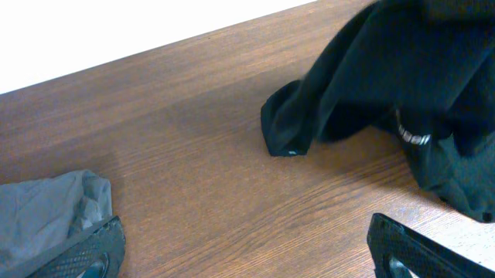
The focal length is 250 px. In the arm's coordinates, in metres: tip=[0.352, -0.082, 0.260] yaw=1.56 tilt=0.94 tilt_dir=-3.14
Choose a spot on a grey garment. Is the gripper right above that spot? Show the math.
Grey garment: pixel (50, 207)
Going straight down, the gripper lands at: (249, 259)
Offset right in the image: about -0.253 m
Offset up in the image: about 0.053 m
Image right, in the arm's axes = (cos(yaw), sin(yaw)) = (cos(1.56), sin(1.56)) = (0.011, 1.000)
Image up, in the arm's axes = (-sin(yaw), cos(yaw)) = (-1.000, 0.011)
Move = offset right * image right + offset up * image up = -0.253 * (0.011, 1.000) + 0.053 * (-1.000, 0.011) = (-0.056, -0.252) m
Target = tip + move = (0.352, -0.082) + (-0.056, -0.252) = (0.296, -0.334) m
Distance to move = sqrt((-0.056)^2 + (-0.252)^2) = 0.258 m
Lined up (within 0.02 m)? 0.258 >= 0.02, so no
